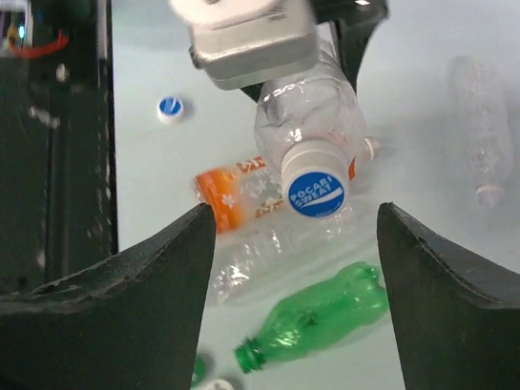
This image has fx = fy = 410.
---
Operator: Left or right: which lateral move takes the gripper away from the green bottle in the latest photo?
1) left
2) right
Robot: 1
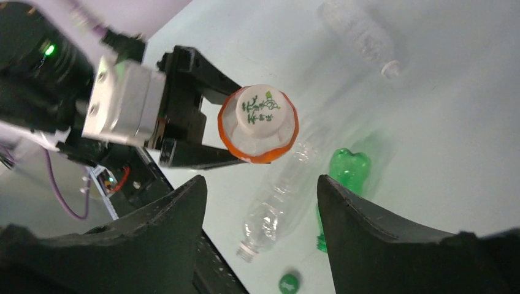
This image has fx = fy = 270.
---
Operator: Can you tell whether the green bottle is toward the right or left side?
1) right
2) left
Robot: 1
